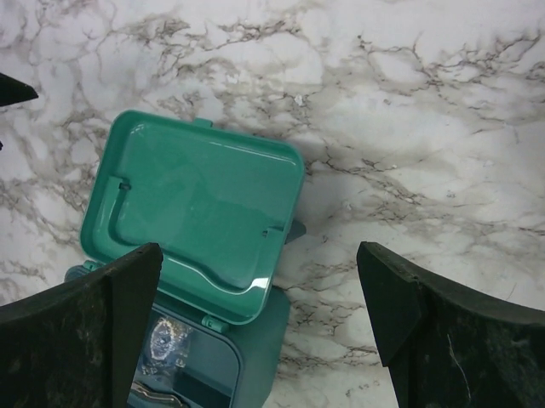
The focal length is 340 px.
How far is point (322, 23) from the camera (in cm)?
34.0
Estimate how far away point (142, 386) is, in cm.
35.9
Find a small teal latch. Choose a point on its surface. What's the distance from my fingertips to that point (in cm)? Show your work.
Where the fingertips would meet: pixel (258, 246), depth ≈ 14.9 cm
Small teal latch: pixel (209, 322), depth ≈ 27.9 cm
Forward = object depth − fingertip depth = 27.9 − 14.9 = 13.0 cm
Right of the fingertips ≈ -4.7 cm
Down from the fingertips ≈ 7.9 cm
Straight-line distance = √(forward² + right² + down²) = √(13.0² + (-4.7)² + 7.9²) = 15.9 cm
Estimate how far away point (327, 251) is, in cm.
36.5
